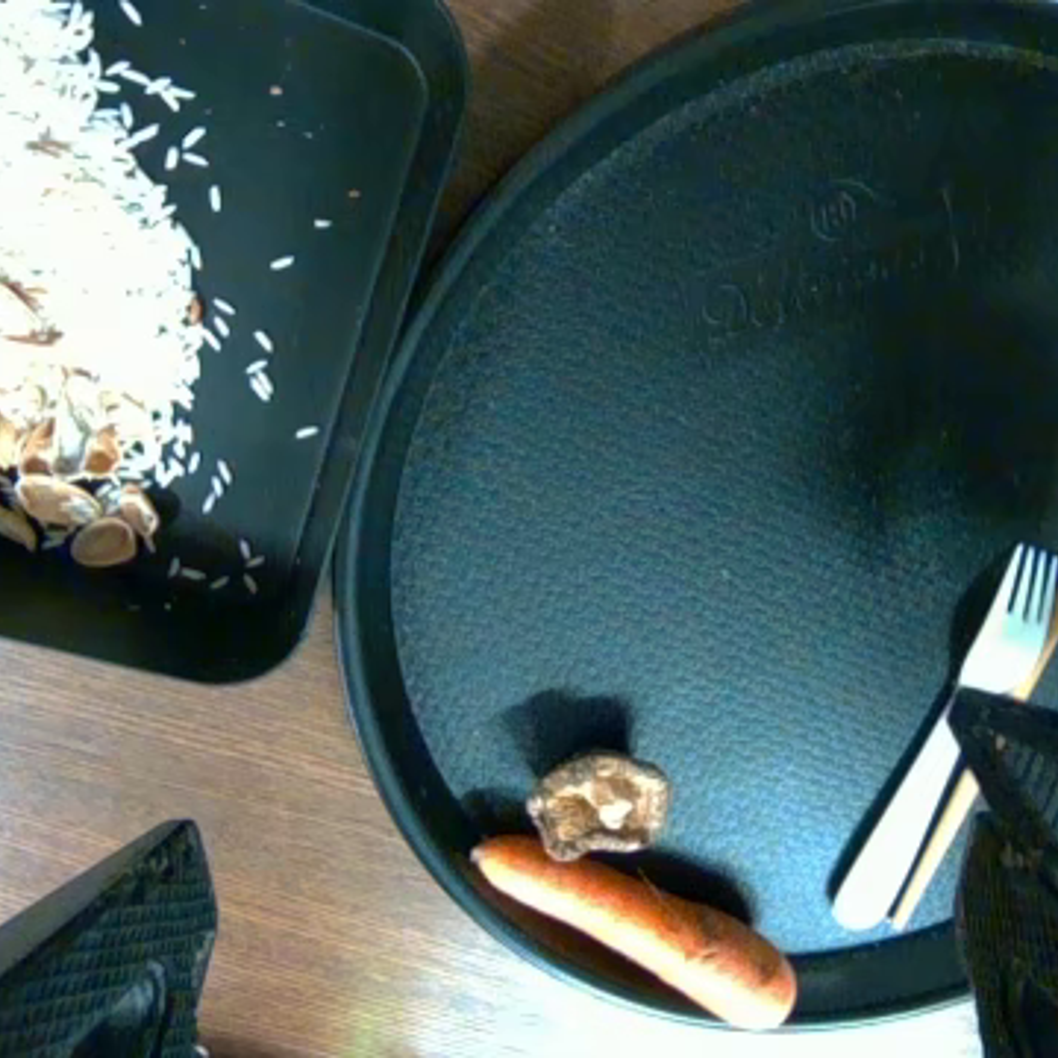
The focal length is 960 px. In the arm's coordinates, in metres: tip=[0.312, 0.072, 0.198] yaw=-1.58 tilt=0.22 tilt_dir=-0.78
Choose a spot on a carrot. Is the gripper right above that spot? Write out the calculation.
Carrot: pixel (671, 936)
Spot straight below the gripper: (487, 441)
Error right in the image ≈ 0.058 m
Error up in the image ≈ -0.172 m
Image right, in the arm's axes = (cos(yaw), sin(yaw)) = (cos(-1.58), sin(-1.58)) = (-0.009, -1.000)
Image up, in the arm's axes = (-sin(yaw), cos(yaw)) = (1.000, -0.009)
Move = error right × image right + error up × image up = 0.058 × (-0.009, -1.000) + (-0.172) × (1.000, -0.009) = (-0.173, -0.056) m
New position = tip + move = (0.312, 0.072) + (-0.173, -0.056) = (0.139, 0.016) m
Distance to move = √((-0.173)² + (-0.056)²) = 0.182 m
Lined up (within 0.02 m)? 0.182 ≥ 0.02, so no
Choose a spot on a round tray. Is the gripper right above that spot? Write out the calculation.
Round tray: pixel (821, 292)
Spot straight below the gripper: (487, 441)
Error right in the image ≈ 0.103 m
Error up in the image ≈ 0.044 m
Image right, in the arm's axes = (cos(yaw), sin(yaw)) = (cos(-1.58), sin(-1.58)) = (-0.009, -1.000)
Image up, in the arm's axes = (-sin(yaw), cos(yaw)) = (1.000, -0.009)
Move = error right × image right + error up × image up = 0.103 × (-0.009, -1.000) + 0.044 × (1.000, -0.009) = (0.043, -0.103) m
New position = tip + move = (0.312, 0.072) + (0.043, -0.103) = (0.355, -0.031) m
Distance to move = √(0.043² + (-0.103)²) = 0.112 m
Lined up (within 0.02 m)? 0.112 ≥ 0.02, so no
